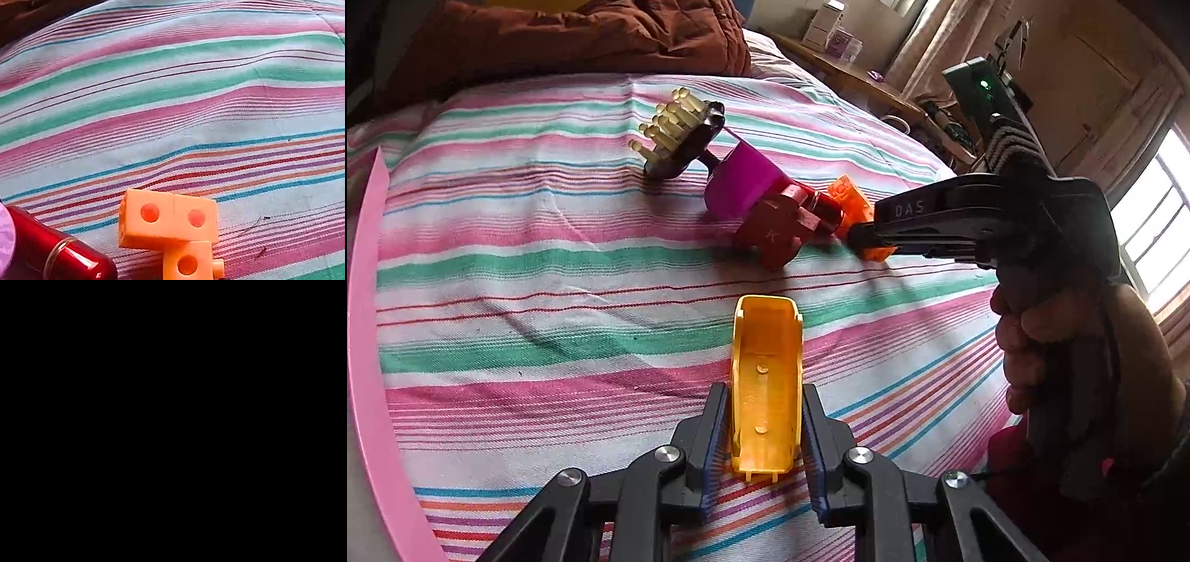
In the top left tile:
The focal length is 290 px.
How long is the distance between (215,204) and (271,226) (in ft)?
0.106

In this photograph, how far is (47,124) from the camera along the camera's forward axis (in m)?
0.184

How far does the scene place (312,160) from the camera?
0.145 metres

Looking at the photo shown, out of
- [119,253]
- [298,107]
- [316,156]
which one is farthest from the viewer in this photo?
[298,107]

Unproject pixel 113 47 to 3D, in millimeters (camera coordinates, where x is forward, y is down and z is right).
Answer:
(226, -78, -48)

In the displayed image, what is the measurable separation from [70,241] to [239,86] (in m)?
0.136

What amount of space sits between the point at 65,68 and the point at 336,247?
0.733ft

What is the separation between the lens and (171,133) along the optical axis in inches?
6.48

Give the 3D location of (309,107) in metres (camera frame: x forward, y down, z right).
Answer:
(0.169, -0.025, 0.086)

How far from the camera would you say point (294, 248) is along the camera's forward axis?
0.116 metres

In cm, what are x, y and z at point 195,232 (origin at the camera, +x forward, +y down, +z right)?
(10.7, 3.6, 0.9)

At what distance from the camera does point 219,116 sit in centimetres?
16.8

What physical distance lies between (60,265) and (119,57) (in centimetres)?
16.3

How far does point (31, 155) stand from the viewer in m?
0.170

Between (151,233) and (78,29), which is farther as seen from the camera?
(78,29)

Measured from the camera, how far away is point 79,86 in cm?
20.3

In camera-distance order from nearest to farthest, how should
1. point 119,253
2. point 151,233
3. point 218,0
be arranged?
1. point 151,233
2. point 119,253
3. point 218,0

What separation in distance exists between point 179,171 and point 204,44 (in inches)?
4.54

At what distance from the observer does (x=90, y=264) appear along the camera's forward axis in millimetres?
102

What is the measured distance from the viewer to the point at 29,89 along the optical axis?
0.695ft

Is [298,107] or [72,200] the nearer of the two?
[72,200]

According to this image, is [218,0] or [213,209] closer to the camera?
[213,209]

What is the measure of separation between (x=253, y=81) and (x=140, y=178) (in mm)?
99
